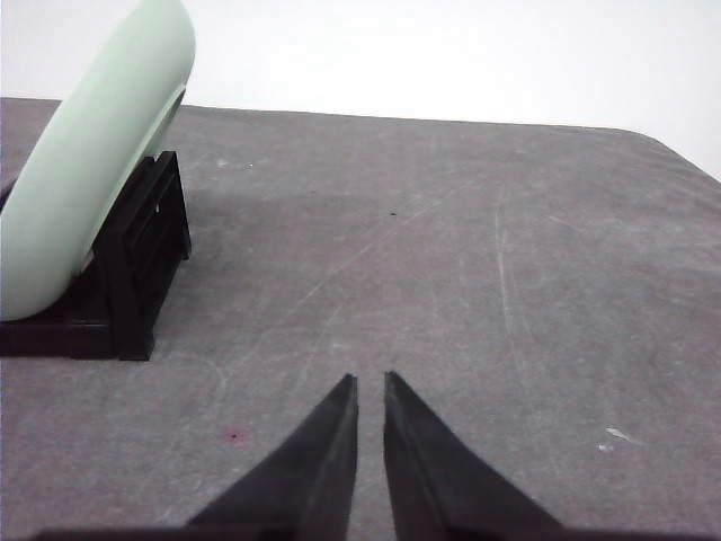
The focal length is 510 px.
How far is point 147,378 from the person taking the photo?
275mm

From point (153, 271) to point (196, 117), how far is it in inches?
15.24

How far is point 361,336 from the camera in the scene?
0.31 m

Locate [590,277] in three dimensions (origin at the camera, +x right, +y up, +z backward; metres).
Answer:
(0.166, -0.007, -0.384)

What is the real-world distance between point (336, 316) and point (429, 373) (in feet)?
0.24

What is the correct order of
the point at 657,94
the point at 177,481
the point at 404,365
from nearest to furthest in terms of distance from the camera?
1. the point at 177,481
2. the point at 404,365
3. the point at 657,94

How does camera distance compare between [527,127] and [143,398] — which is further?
[527,127]

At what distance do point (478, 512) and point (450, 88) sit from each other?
67.4cm

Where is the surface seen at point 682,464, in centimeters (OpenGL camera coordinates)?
(15.1, -9.5, -24.8)

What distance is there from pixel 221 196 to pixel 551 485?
0.35 m

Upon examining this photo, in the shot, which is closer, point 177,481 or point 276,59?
point 177,481

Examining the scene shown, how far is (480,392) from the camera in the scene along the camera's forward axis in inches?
11.03

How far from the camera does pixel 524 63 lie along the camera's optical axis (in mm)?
655

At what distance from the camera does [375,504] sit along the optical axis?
0.728ft

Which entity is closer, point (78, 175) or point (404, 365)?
point (78, 175)

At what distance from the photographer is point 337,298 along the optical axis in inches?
13.55

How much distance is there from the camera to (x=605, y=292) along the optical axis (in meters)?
0.37

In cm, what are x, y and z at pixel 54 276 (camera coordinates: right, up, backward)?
(-14.1, -0.3, -22.8)

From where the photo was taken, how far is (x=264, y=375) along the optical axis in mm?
281

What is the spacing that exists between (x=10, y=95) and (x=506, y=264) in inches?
26.30

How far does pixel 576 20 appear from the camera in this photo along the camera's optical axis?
62.8 centimetres

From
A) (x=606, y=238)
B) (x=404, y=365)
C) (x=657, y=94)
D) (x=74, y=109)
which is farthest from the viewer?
(x=657, y=94)

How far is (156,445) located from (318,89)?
21.10 inches
